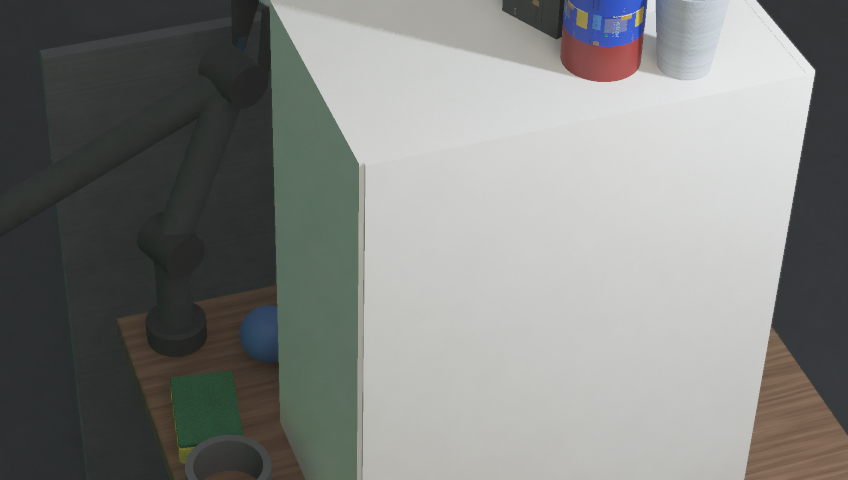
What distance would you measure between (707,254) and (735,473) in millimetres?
344

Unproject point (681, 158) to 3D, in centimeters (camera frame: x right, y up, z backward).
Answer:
(24.2, 7.7, -203.7)

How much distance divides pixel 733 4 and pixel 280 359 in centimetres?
65.2

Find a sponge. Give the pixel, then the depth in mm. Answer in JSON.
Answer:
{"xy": [204, 409], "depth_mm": 2442}

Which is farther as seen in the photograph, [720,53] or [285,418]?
[285,418]

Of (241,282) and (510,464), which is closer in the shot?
(510,464)

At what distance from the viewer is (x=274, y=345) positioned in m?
2.507

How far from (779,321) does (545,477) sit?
4.530ft

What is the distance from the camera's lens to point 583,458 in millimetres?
2264

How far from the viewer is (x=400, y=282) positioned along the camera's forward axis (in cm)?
201.1

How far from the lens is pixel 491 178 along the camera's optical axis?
1969mm

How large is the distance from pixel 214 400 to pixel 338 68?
57.6 cm

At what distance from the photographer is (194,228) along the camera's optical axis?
246.3 centimetres

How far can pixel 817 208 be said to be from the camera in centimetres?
378.7

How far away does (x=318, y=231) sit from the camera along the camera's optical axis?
2.105 m

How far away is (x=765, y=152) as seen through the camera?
2072 mm

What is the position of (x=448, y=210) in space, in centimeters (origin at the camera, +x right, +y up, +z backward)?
(2.2, 2.7, -197.5)

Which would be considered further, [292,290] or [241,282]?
[241,282]
